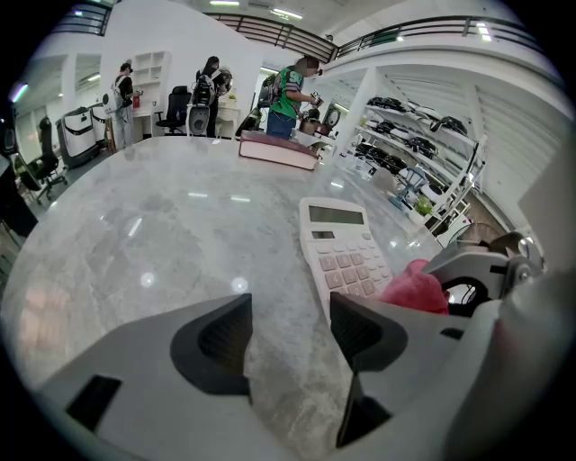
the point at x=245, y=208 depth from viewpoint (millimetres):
182
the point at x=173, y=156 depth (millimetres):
228
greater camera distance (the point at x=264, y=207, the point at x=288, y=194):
point at x=288, y=194
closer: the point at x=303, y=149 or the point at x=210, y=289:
point at x=210, y=289
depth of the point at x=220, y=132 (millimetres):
2302
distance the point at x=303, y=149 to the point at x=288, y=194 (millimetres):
224
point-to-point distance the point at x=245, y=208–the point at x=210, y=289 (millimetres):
115
